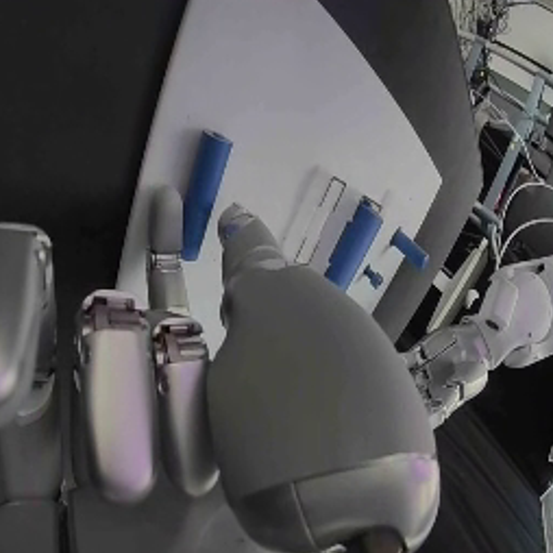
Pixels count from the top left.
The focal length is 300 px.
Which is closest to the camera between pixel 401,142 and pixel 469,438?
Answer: pixel 401,142
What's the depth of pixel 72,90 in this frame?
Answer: about 81 millimetres
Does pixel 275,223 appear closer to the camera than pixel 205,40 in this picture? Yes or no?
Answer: no
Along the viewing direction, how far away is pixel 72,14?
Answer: about 68 millimetres
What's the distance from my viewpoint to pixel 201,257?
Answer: about 161 millimetres
